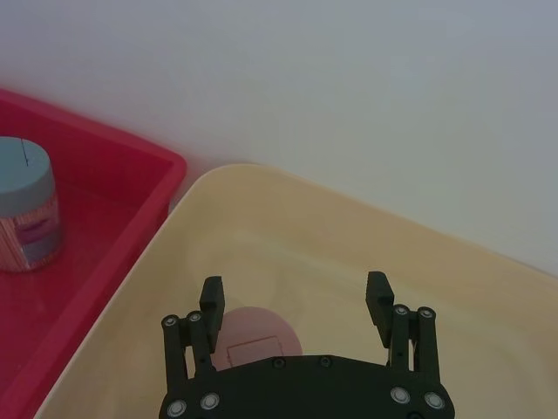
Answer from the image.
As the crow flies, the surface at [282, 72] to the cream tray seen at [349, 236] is 0.145 m.
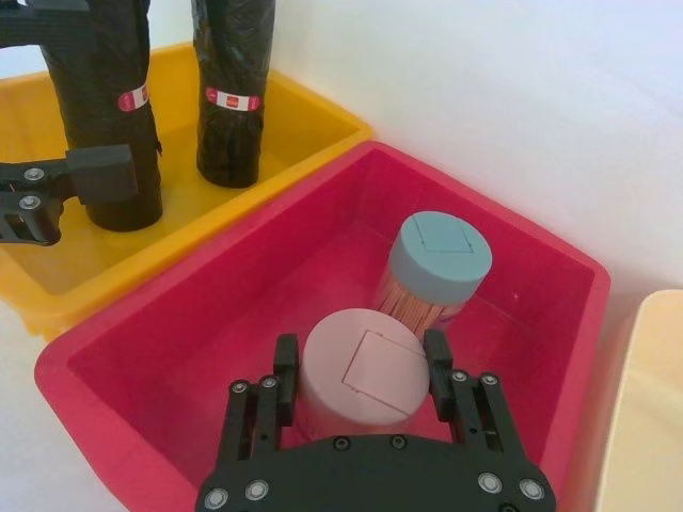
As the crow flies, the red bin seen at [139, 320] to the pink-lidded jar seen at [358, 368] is 0.095 m.
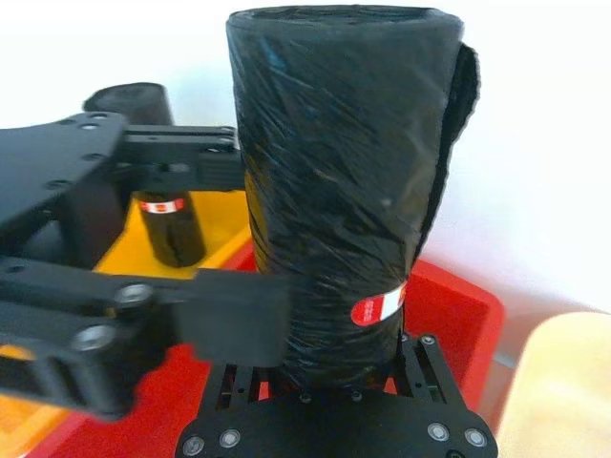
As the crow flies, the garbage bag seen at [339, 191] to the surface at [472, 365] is 0.184 m.
